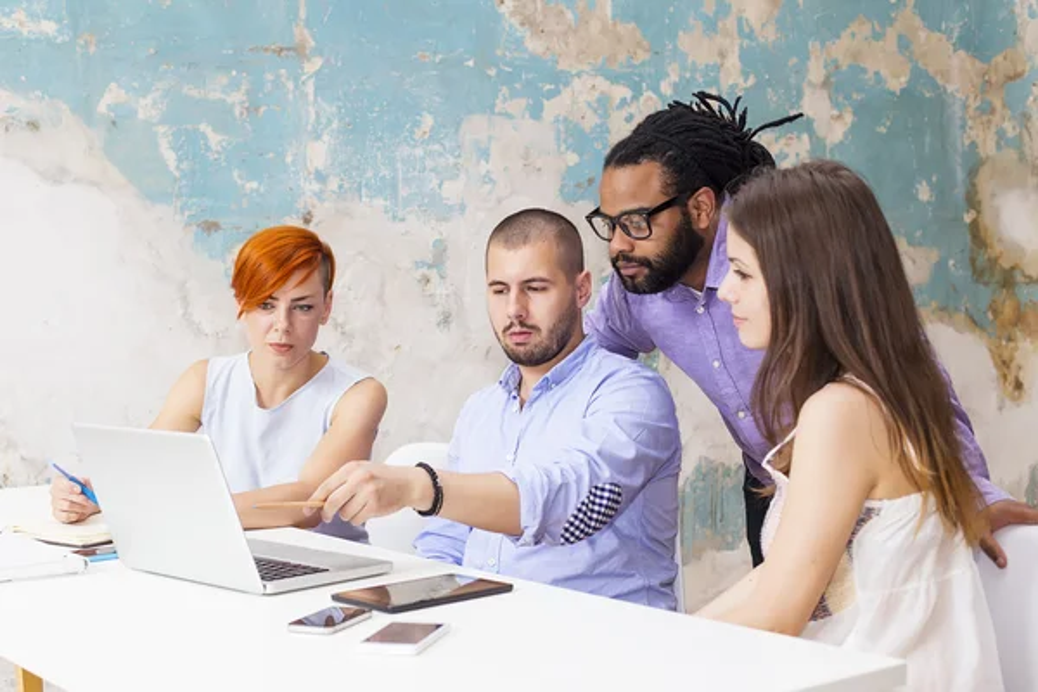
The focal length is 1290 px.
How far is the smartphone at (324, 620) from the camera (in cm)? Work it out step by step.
Opposite edges: (294, 632), (365, 609)
Real size across the view ≈ 8.7 cm
Size in pixels = √((365 − 294)² + (632 − 609)²) = 75 px
Distance from the camera = focal length × real size ÷ size in pixels = 1290 × 8.7 ÷ 75 = 149.6 cm
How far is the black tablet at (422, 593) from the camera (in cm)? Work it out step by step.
Opposite edges: (332, 599), (512, 584)
Real size across the view ≈ 23.5 cm
Size in pixels = √((512 − 332)² + (599 − 584)²) = 181 px
Distance from the camera = focal length × real size ÷ size in pixels = 1290 × 23.5 ÷ 181 = 167.5 cm
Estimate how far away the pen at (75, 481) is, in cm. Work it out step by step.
Opposite edges: (52, 463), (98, 504)
Real size across the view ≈ 11.3 cm
Size in pixels = √((98 − 52)² + (504 − 463)²) = 62 px
Distance from the camera = focal length × real size ÷ size in pixels = 1290 × 11.3 ÷ 62 = 235.1 cm
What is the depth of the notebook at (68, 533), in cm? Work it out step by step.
Opposite edges: (13, 531), (108, 527)
Real size across the view ≈ 16.2 cm
Size in pixels = √((108 − 13)² + (531 − 527)²) = 95 px
Distance from the camera = focal length × real size ÷ size in pixels = 1290 × 16.2 ÷ 95 = 220.0 cm
